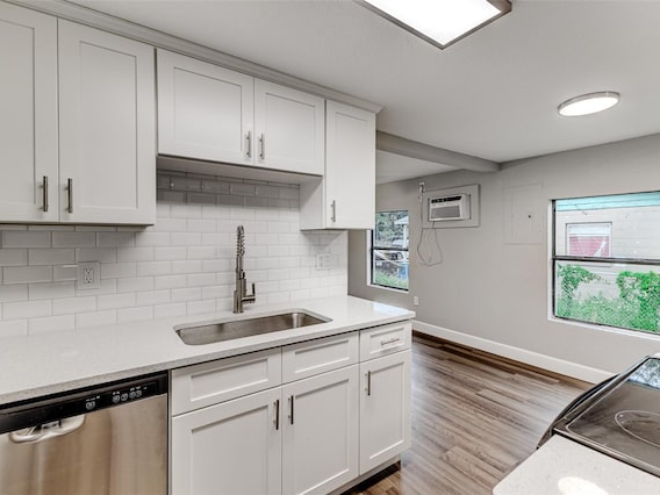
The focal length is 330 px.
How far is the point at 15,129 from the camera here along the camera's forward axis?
4.34ft

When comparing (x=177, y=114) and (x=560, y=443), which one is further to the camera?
(x=177, y=114)

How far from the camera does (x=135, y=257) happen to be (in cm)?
179

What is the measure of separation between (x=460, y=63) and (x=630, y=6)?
0.67 m

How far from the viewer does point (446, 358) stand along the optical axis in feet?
12.4

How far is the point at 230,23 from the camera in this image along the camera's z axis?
1.46 metres

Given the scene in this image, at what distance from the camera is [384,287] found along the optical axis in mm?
5591

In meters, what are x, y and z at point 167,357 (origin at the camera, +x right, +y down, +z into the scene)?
(-0.61, 0.42, 1.27)

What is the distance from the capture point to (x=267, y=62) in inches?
68.9

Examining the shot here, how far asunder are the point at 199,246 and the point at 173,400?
0.95 meters

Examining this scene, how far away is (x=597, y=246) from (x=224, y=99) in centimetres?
361

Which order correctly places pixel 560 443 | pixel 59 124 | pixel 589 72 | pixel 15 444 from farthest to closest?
pixel 589 72 > pixel 59 124 > pixel 15 444 > pixel 560 443

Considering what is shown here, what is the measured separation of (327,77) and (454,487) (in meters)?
2.46

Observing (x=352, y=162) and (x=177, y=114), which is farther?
(x=352, y=162)

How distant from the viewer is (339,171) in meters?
2.15

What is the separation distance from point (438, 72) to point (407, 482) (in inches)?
92.3

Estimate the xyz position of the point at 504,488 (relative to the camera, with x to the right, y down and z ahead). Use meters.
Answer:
(0.33, 0.45, 0.60)

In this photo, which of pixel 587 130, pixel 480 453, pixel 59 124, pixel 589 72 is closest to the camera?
pixel 59 124

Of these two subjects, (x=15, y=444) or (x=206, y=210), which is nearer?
(x=15, y=444)

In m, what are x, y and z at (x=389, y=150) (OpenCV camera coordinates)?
(0.54, -0.87, 2.91)

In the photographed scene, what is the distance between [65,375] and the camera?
3.63ft

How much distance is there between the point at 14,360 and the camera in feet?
4.04

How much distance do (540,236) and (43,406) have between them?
160 inches
